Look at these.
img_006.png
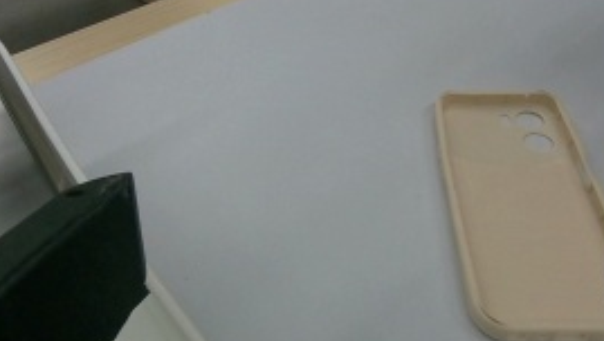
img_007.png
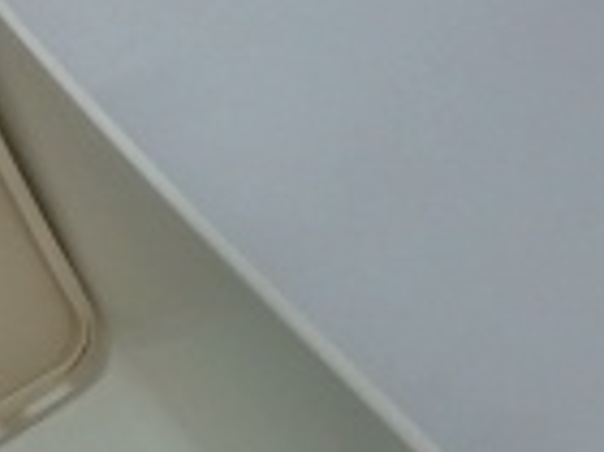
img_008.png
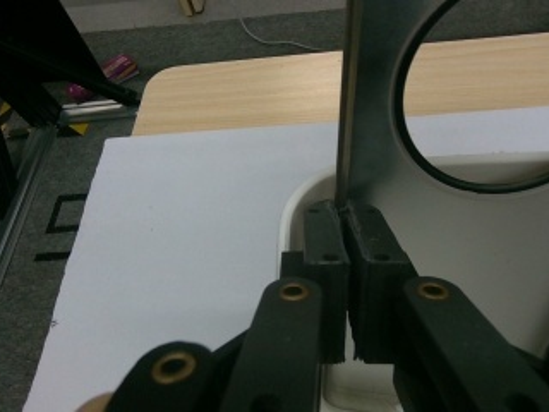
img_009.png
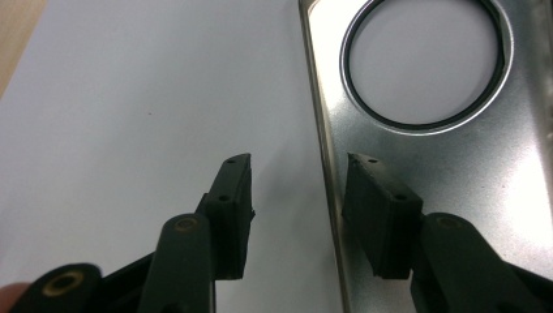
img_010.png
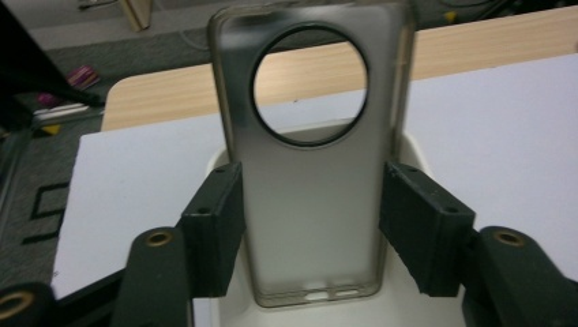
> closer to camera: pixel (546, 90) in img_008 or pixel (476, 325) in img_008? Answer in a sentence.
The closer one is pixel (476, 325) in img_008.
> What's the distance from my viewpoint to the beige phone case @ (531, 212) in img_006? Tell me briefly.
About 0.260 m from the camera.
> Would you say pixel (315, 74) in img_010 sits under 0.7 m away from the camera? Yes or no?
yes
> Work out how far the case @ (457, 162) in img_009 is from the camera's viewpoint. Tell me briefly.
Approximately 0.106 m.
